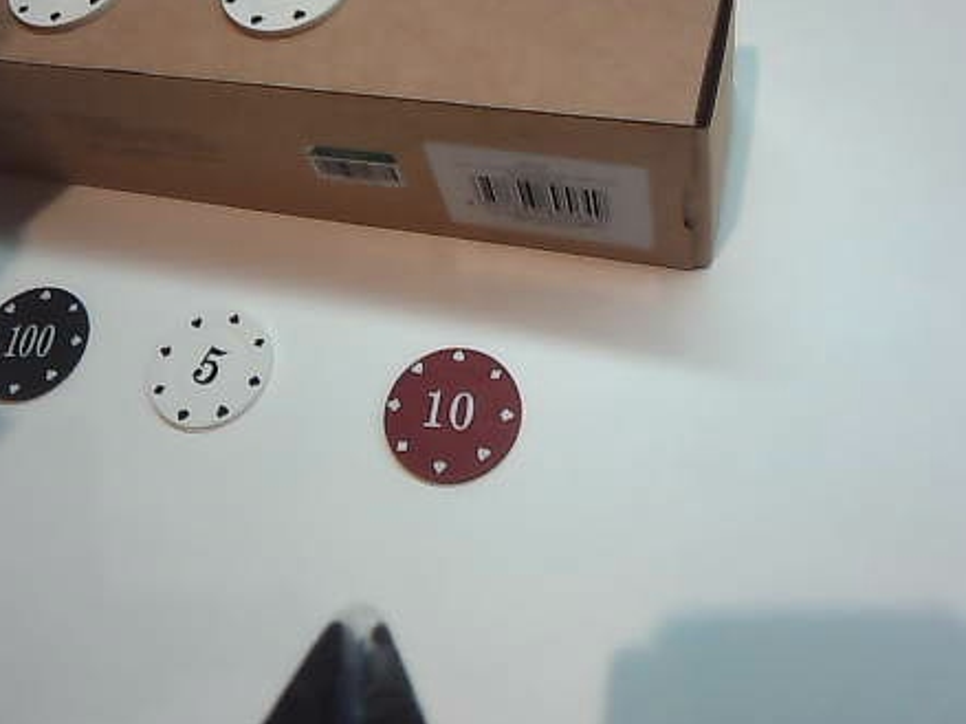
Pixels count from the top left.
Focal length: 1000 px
In a largest-first ranking, would it be wrong to place the maroon chip located at (454, 403) behind the rectangular box located at (513, 84)?
no
At the same distance, could all of the maroon chip located at (454, 403) be captured in a frame sized to just contain the rectangular box located at (513, 84)?
yes
